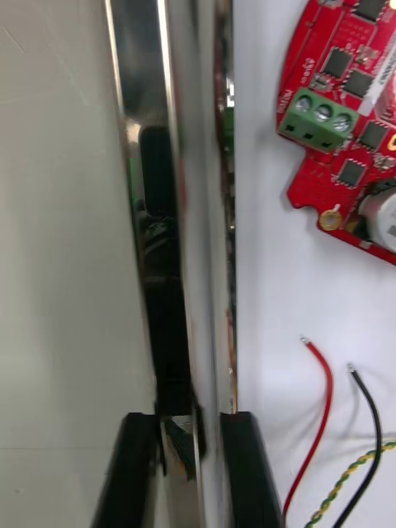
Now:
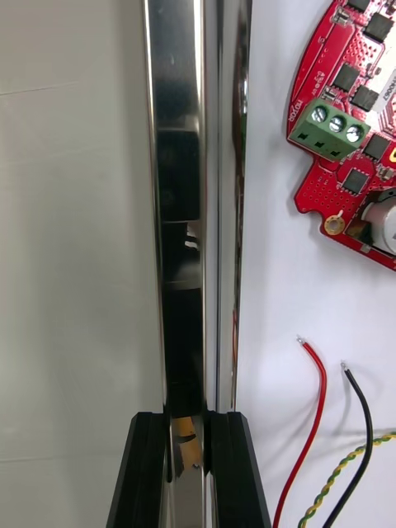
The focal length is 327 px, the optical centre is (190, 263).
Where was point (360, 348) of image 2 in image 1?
out of view
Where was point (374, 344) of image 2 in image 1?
out of view
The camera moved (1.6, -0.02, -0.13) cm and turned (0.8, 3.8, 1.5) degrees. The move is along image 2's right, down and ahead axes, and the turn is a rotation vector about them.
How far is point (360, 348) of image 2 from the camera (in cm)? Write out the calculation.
In image 1: out of view, so can't triangulate
Depth ≈ 12.0 cm
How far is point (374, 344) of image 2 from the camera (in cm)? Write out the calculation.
In image 1: out of view, so can't triangulate
Depth ≈ 11.9 cm
